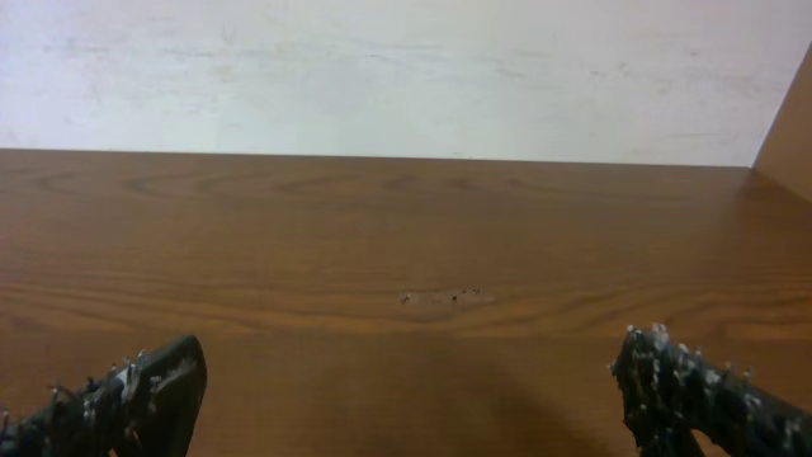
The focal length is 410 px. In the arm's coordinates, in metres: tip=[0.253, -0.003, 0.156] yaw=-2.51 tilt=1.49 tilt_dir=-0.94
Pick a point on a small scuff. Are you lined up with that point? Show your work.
Small scuff: pixel (443, 296)
Going straight down, the gripper lands: below the image
Error right in the image ≈ 0.036 m
Error up in the image ≈ 0.218 m
Image right, in the arm's axes = (cos(yaw), sin(yaw)) = (cos(-2.51), sin(-2.51)) = (-0.807, -0.590)
Image up, in the arm's axes = (-sin(yaw), cos(yaw)) = (0.590, -0.807)
Move = error right · image right + error up · image up = 0.036 · (-0.807, -0.590) + 0.218 · (0.590, -0.807) = (0.100, -0.197) m
New position = tip + move = (0.253, -0.003) + (0.100, -0.197) = (0.353, -0.200) m
Length of the move = √(0.100² + (-0.197)²) = 0.221 m
Lined up (within 0.02 m)? 0.221 ≥ 0.02, so no
